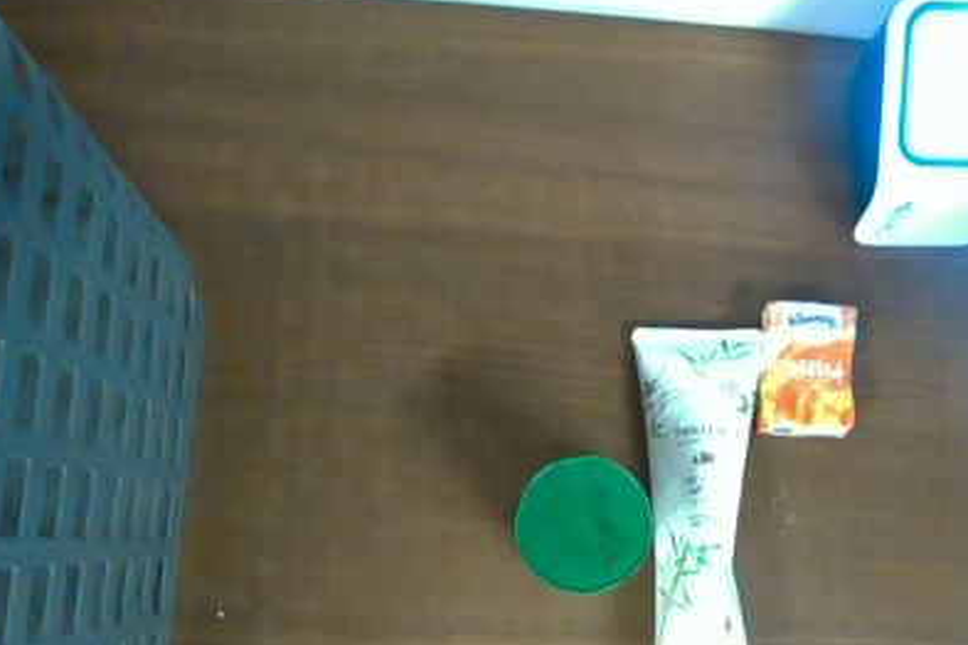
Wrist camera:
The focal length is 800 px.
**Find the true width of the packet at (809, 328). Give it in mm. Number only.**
48

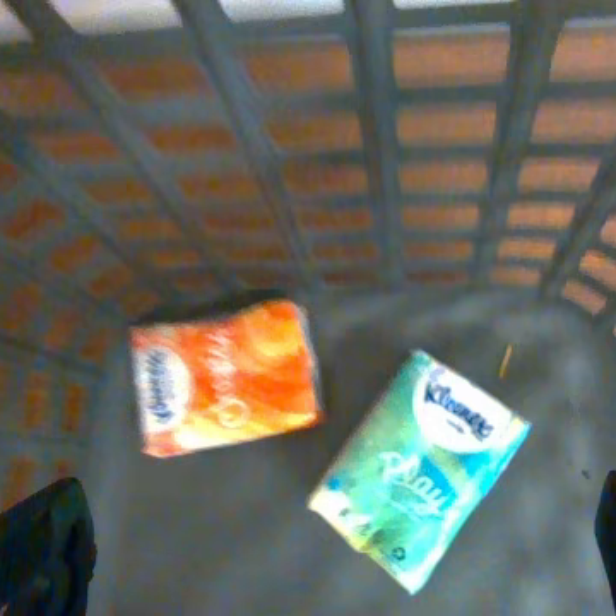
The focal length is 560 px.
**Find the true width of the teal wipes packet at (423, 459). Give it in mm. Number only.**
50

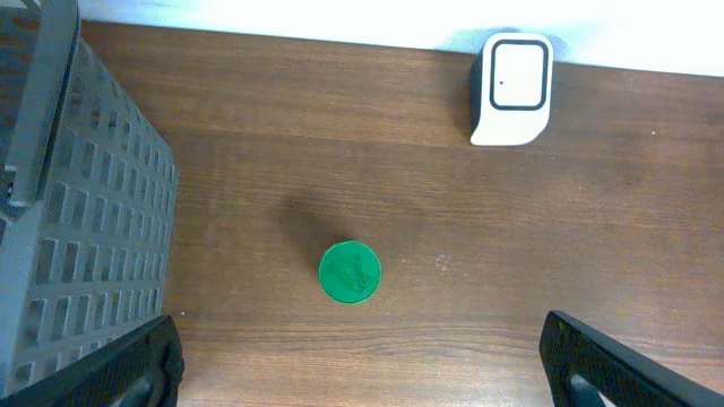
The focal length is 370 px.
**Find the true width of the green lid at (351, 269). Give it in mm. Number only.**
64

